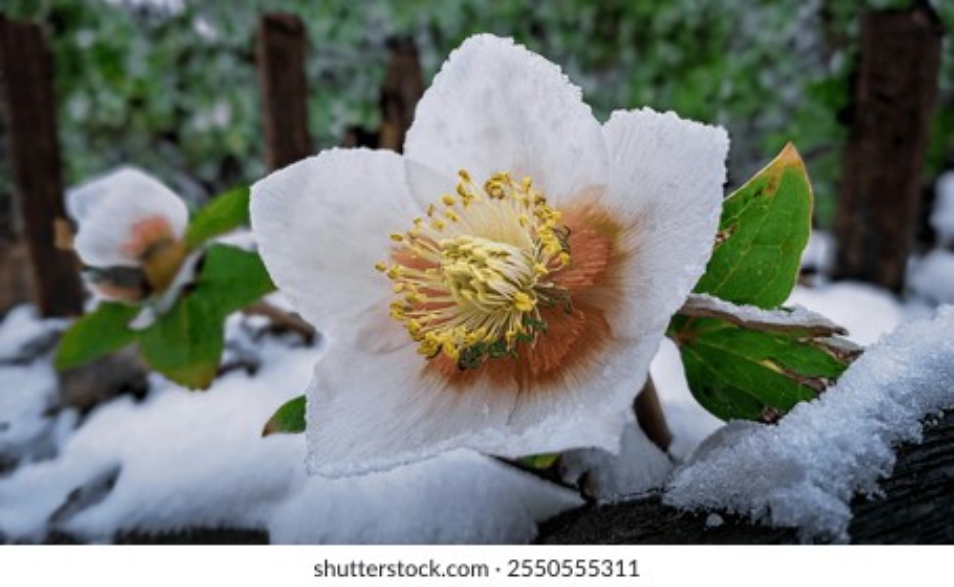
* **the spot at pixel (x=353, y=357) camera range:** 0.209 metres
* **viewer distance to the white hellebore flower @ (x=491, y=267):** 0.206 metres
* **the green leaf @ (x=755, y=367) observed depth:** 0.213 metres
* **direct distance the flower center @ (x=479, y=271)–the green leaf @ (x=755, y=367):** 0.046 metres
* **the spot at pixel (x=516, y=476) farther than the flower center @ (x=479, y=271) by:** 0.033 metres
